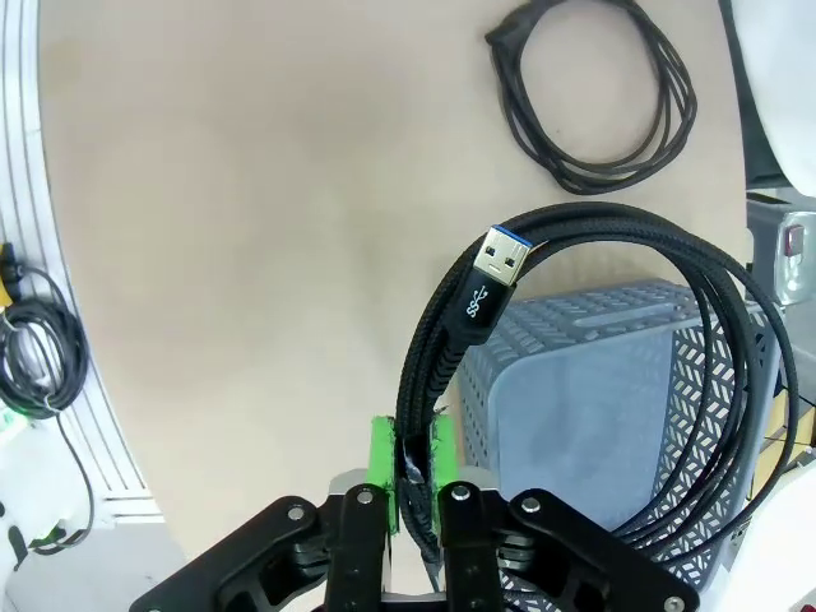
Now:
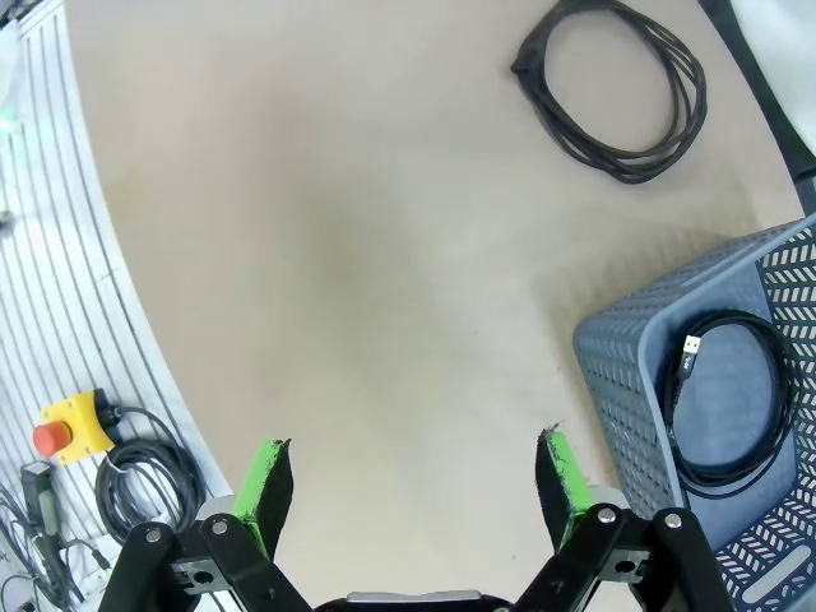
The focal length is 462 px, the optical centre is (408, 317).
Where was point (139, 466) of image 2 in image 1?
[31, 326]
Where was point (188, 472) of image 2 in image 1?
[73, 340]
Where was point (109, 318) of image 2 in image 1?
[30, 173]
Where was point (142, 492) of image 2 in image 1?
[31, 352]
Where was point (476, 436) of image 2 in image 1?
[336, 388]
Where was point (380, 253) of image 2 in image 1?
[288, 187]
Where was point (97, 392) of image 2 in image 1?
[6, 245]
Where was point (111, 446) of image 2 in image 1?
[9, 303]
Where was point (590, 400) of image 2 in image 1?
[457, 386]
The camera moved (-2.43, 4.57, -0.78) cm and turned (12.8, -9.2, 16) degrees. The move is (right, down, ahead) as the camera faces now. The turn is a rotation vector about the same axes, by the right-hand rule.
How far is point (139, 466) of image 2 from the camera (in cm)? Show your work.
In image 1: (31, 326)
Lens distortion: too large to triangulate
Depth by eye ≈ 47.3 cm
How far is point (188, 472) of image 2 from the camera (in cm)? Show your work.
In image 1: (73, 340)
Lens distortion: too large to triangulate
Depth by eye ≈ 46.4 cm
